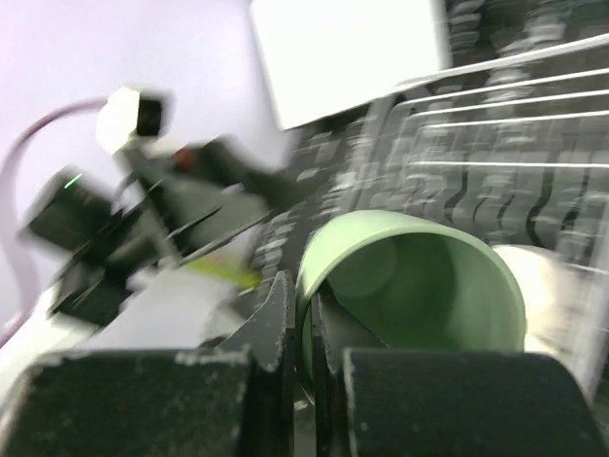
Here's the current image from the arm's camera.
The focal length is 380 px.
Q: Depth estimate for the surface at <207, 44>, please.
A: 81.0 cm
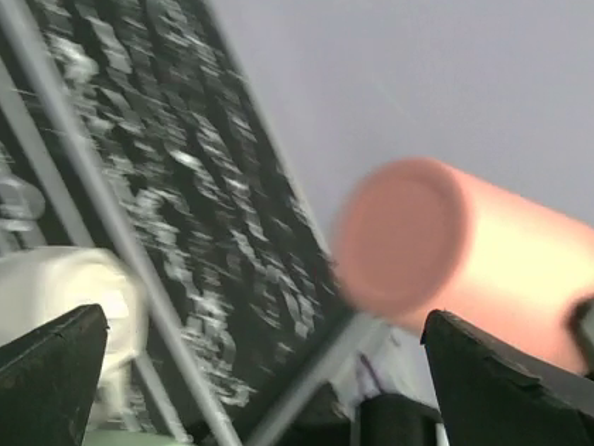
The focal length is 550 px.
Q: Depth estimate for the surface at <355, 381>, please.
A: 68.8 cm
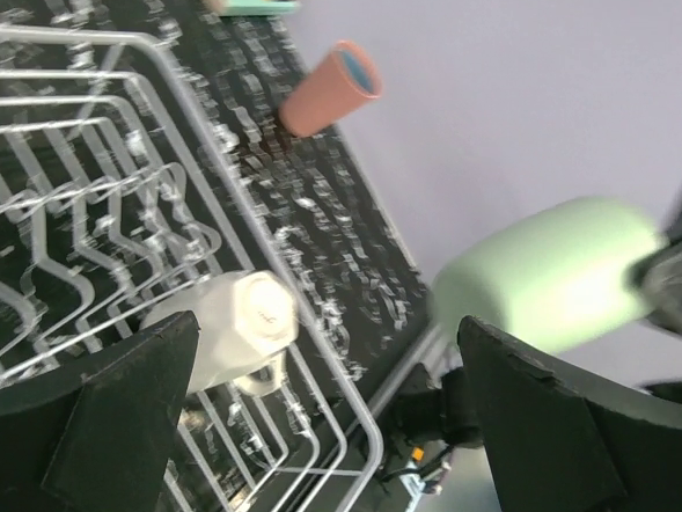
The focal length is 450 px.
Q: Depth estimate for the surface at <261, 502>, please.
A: 41.0 cm
